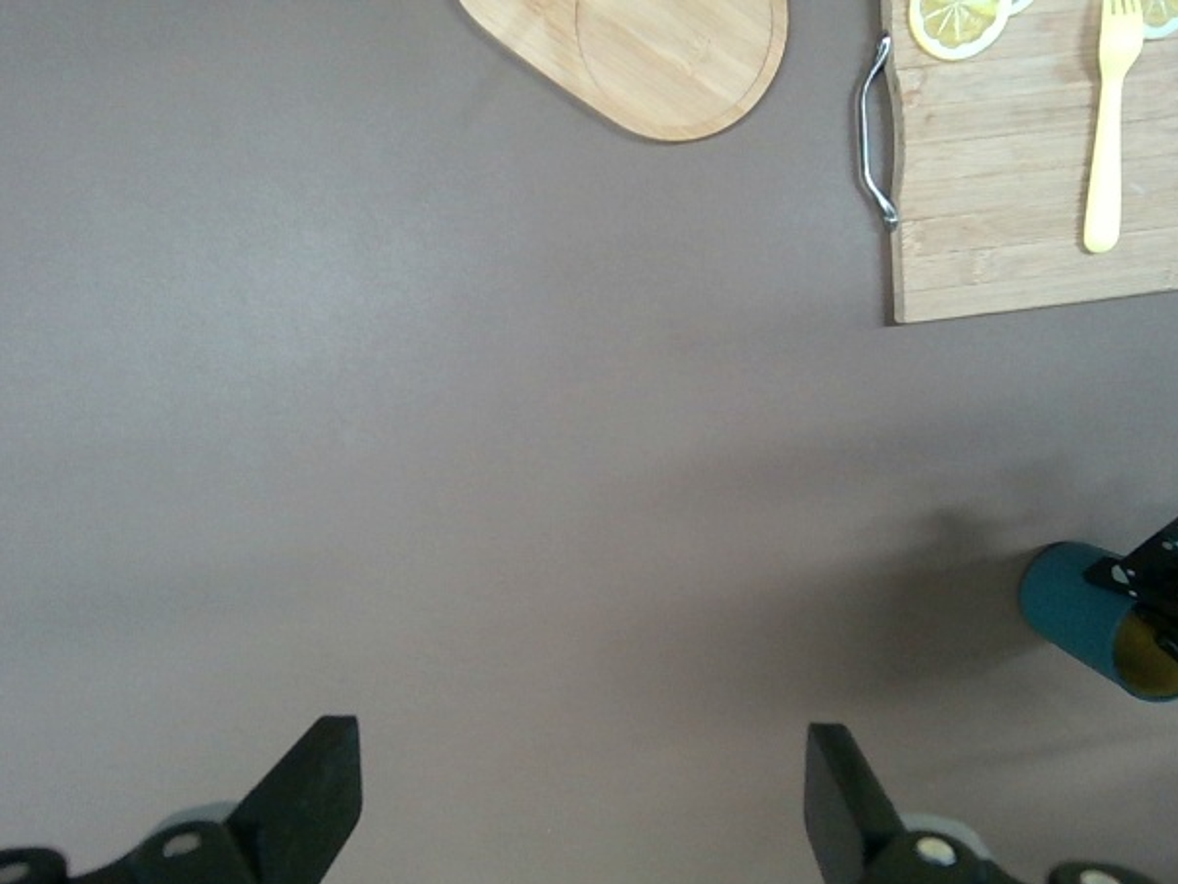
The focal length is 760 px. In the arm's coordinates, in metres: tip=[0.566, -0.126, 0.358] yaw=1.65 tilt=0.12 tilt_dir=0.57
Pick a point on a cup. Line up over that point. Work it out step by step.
Cup: at (1092, 617)
Where the gripper would land: (587, 469)
Gap right in the picture ≈ 0.316 m
Gap up in the picture ≈ -0.090 m
Picture right, in the arm's axes = (cos(yaw), sin(yaw)) = (cos(1.65), sin(1.65)) = (-0.079, 0.997)
Picture up, in the arm's axes = (-sin(yaw), cos(yaw)) = (-0.997, -0.079)
Move = gap right × picture right + gap up × picture up = 0.316 × (-0.079, 0.997) + (-0.090) × (-0.997, -0.079) = (0.065, 0.322) m
New position = tip + move = (0.566, -0.126) + (0.065, 0.322) = (0.631, 0.196) m
Distance to move = √(0.065² + 0.322²) = 0.328 m
Lined up already (within 0.02 m)? 0.328 ≥ 0.02, so no
